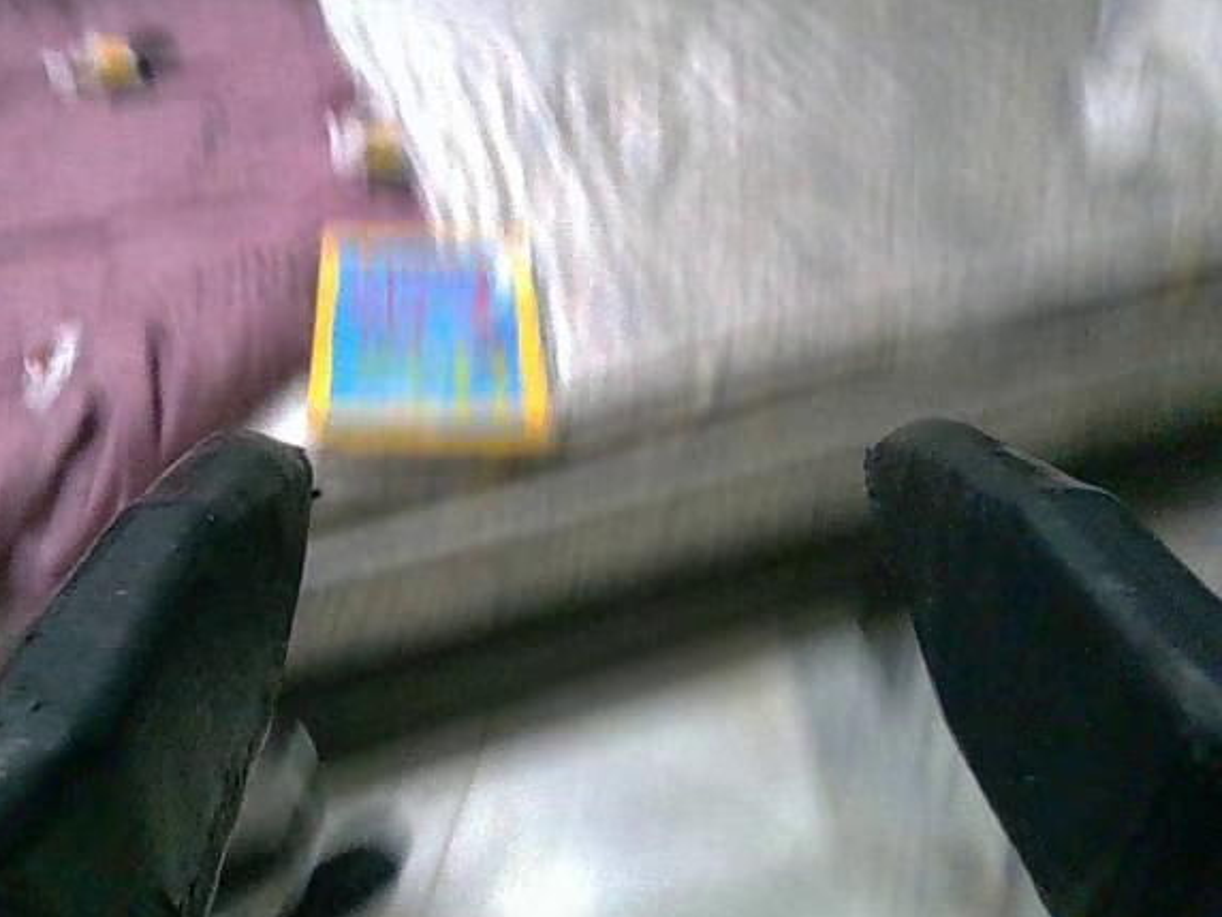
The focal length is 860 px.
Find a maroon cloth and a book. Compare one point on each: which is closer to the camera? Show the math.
Maroon cloth: at (150, 216), depth ≈ 72.5 cm
Book: at (426, 353), depth ≈ 60.1 cm
Comparison: 60.1 < 72.5
Answer: book
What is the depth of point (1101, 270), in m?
0.654
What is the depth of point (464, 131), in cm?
79.4
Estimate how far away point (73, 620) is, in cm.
6.3
